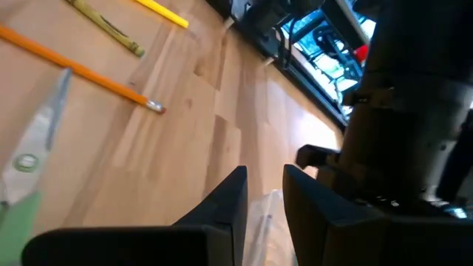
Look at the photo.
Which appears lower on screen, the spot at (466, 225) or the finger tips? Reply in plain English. In the camera image, the spot at (466, 225) appears lower than the finger tips.
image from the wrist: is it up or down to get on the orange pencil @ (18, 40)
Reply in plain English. To line up on the orange pencil @ (18, 40), the camera view shows the gripper should go up.
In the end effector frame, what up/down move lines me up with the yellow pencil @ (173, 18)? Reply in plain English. Looking through the wrist camera, the vertical separation between the gripper's forward line and the yellow pencil @ (173, 18) is 3.4 inches up.
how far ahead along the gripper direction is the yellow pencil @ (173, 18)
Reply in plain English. Along the gripper's pointing direction, the yellow pencil @ (173, 18) lies ahead of the fingertips by 9.5 inches.
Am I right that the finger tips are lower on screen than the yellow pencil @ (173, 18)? Yep.
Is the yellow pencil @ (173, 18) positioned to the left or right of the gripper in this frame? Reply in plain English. To line up with the yellow pencil @ (173, 18), the gripper must shift left.
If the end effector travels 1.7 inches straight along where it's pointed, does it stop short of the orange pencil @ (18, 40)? Yep
